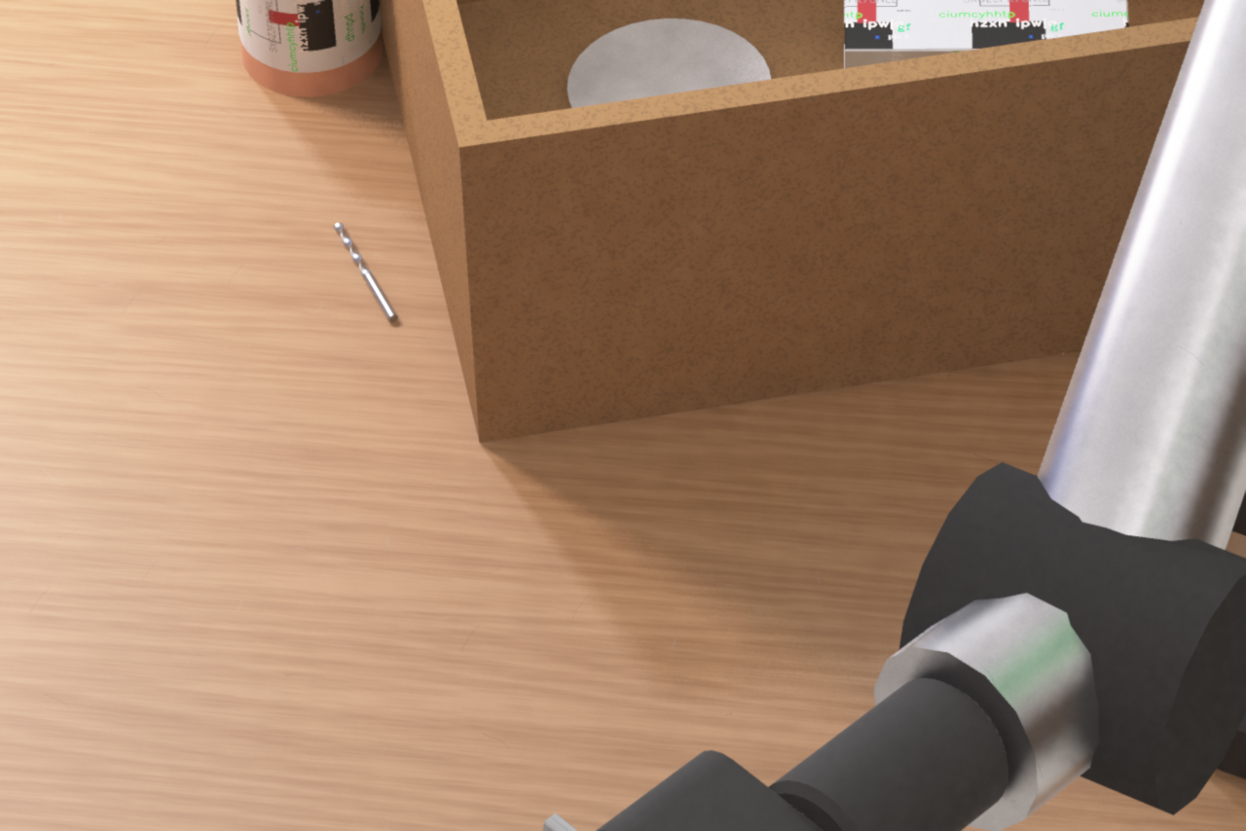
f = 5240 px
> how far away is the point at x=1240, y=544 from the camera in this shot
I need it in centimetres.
205 centimeters
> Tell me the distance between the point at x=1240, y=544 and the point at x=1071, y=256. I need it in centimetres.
23 centimeters
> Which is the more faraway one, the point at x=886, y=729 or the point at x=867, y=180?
the point at x=867, y=180
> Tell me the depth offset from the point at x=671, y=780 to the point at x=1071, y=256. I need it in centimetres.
60 centimeters
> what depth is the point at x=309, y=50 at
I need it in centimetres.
239 centimeters
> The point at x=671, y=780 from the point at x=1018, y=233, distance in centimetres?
63 centimeters
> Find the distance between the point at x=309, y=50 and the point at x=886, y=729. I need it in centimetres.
82 centimeters
